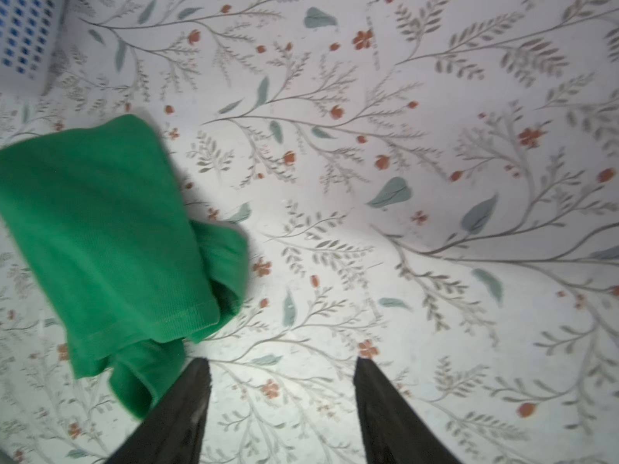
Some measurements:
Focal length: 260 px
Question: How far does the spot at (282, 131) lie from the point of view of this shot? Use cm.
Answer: Estimated at 23.0 centimeters.

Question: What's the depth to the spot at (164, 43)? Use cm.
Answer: The depth is 26.0 centimeters.

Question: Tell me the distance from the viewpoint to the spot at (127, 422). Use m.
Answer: Estimated at 0.245 meters.

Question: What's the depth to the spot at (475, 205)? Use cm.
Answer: It's 20.0 centimeters away.

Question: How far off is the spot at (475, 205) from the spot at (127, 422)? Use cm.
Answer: It's about 36.2 centimeters.

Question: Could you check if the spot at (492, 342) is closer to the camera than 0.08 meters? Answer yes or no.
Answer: no

